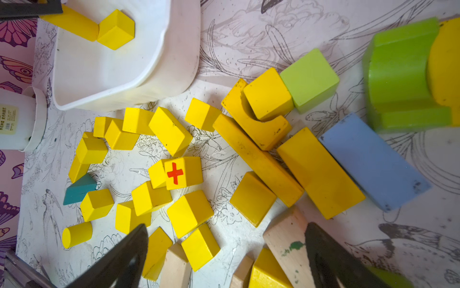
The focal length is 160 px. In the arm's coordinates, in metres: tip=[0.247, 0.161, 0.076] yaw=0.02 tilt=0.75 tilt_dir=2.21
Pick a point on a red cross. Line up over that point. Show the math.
Red cross: pixel (175, 173)
Spot straight below the gripper: (250, 214)
Offset right in the picture: about -0.081 m
Offset up in the picture: about 0.028 m
Picture right, in the arm's axes = (cos(yaw), sin(yaw)) = (cos(0.02), sin(0.02)) = (1.000, 0.020)
Picture up, in the arm's axes = (-sin(yaw), cos(yaw)) = (-0.020, 1.000)
Move = offset right * picture right + offset up * picture up = -0.081 * (1.000, 0.020) + 0.028 * (-0.020, 1.000) = (-0.082, 0.026) m
Target = tip + move = (0.247, 0.161) + (-0.082, 0.026) = (0.165, 0.187) m
Distance to move = sqrt((-0.082)^2 + 0.026^2) = 0.086 m
Lined up before moving (within 0.02 m)? 0.086 >= 0.02, so no
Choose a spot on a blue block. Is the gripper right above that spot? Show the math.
Blue block: pixel (390, 181)
Spot straight below the gripper: (250, 214)
Offset right in the picture: about 0.090 m
Offset up in the picture: about 0.028 m
Picture right, in the arm's axes = (cos(yaw), sin(yaw)) = (cos(0.02), sin(0.02)) = (1.000, 0.020)
Picture up, in the arm's axes = (-sin(yaw), cos(yaw)) = (-0.020, 1.000)
Move = offset right * picture right + offset up * picture up = 0.090 * (1.000, 0.020) + 0.028 * (-0.020, 1.000) = (0.089, 0.030) m
Target = tip + move = (0.247, 0.161) + (0.089, 0.030) = (0.336, 0.191) m
Distance to move = sqrt(0.089^2 + 0.030^2) = 0.094 m
Lined up (within 0.02 m)? 0.094 >= 0.02, so no
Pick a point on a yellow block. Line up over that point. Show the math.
Yellow block: pixel (334, 193)
Spot straight below the gripper: (250, 214)
Offset right in the picture: about 0.058 m
Offset up in the picture: about 0.018 m
Picture right, in the arm's axes = (cos(yaw), sin(yaw)) = (cos(0.02), sin(0.02)) = (1.000, 0.020)
Picture up, in the arm's axes = (-sin(yaw), cos(yaw)) = (-0.020, 1.000)
Move = offset right * picture right + offset up * picture up = 0.058 * (1.000, 0.020) + 0.018 * (-0.020, 1.000) = (0.058, 0.019) m
Target = tip + move = (0.247, 0.161) + (0.058, 0.019) = (0.305, 0.180) m
Distance to move = sqrt(0.058^2 + 0.019^2) = 0.061 m
Lined up before moving (within 0.02 m)? 0.061 >= 0.02, so no
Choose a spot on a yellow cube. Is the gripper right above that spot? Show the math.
Yellow cube: pixel (117, 25)
Spot straight below the gripper: (250, 214)
Offset right in the picture: about -0.203 m
Offset up in the picture: about 0.225 m
Picture right, in the arm's axes = (cos(yaw), sin(yaw)) = (cos(0.02), sin(0.02)) = (1.000, 0.020)
Picture up, in the arm's axes = (-sin(yaw), cos(yaw)) = (-0.020, 1.000)
Move = offset right * picture right + offset up * picture up = -0.203 * (1.000, 0.020) + 0.225 * (-0.020, 1.000) = (-0.208, 0.221) m
Target = tip + move = (0.247, 0.161) + (-0.208, 0.221) = (0.039, 0.382) m
Distance to move = sqrt((-0.208)^2 + 0.221^2) = 0.303 m
Lined up (within 0.02 m)? 0.303 >= 0.02, so no
